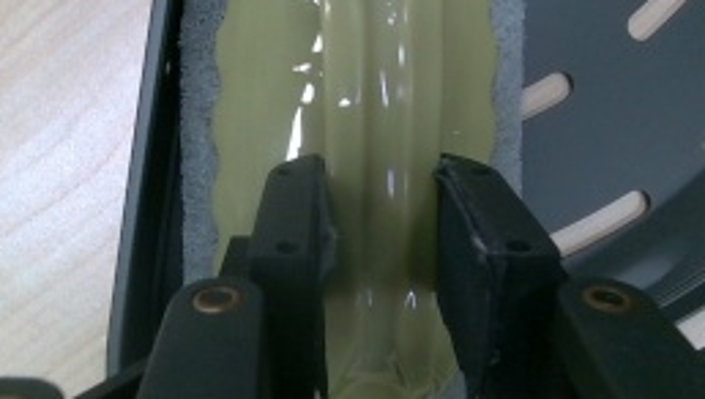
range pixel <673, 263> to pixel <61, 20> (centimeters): 18.1
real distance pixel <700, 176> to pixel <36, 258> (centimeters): 18.6
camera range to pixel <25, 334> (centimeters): 16.0
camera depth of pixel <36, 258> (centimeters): 15.7
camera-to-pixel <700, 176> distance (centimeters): 17.3
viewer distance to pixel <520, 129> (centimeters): 16.5
